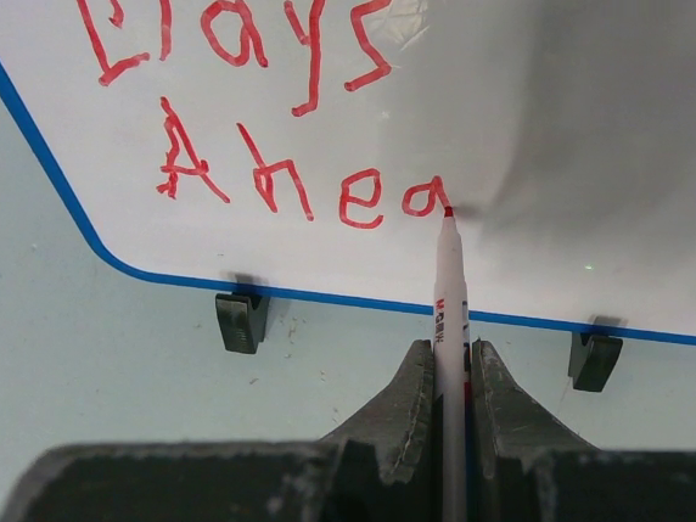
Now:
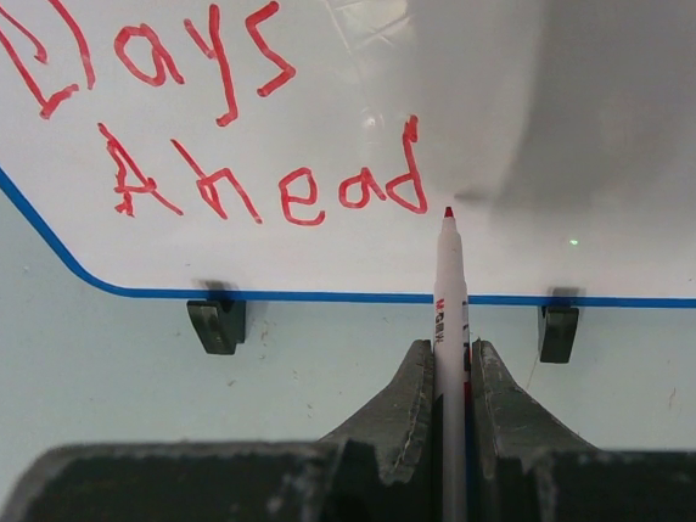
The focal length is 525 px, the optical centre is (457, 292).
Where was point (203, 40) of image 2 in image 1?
[300, 25]
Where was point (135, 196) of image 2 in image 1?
[182, 177]
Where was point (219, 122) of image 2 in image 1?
[295, 111]
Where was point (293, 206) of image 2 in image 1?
[351, 206]
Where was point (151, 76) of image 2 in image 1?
[233, 54]
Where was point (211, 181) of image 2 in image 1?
[269, 172]
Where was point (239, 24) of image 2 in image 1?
[343, 14]
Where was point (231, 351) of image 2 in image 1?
[253, 350]
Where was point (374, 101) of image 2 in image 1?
[465, 110]
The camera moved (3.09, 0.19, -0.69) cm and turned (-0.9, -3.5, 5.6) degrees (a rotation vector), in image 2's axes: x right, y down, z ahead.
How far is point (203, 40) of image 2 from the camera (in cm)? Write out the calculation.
Same point in image 1: (300, 25)
Lens distortion: small
Corrected for the turn = (300, 25) rotated by (0.9, 3.5, -5.6) degrees = (308, 34)
Shift in x = 308 - 203 = 105 px
Pixels from centre = 308 - 457 = -149 px
Depth = (focal length × move right - pixels from centre × move ahead) / shift = (525 × 3.09 - (-149) × (-0.69)) / 105 = (1622.25 - 102.81) / 105 = 1519.44 / 105 = 14.5 cm
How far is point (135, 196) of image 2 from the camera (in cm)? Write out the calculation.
Same point in image 1: (182, 177)
Lens distortion: small
Corrected for the turn = (182, 177) rotated by (0.9, 3.5, -5.6) degrees = (211, 197)
Shift in x = 211 - 135 = 76 px
Pixels from centre = 211 - 457 = -246 px
Depth = (focal length × move right - pixels from centre × move ahead) / shift = (525 × 3.09 - (-246) × (-0.69)) / 76 = (1622.25 - 169.74) / 76 = 1452.51 / 76 = 19.1 cm
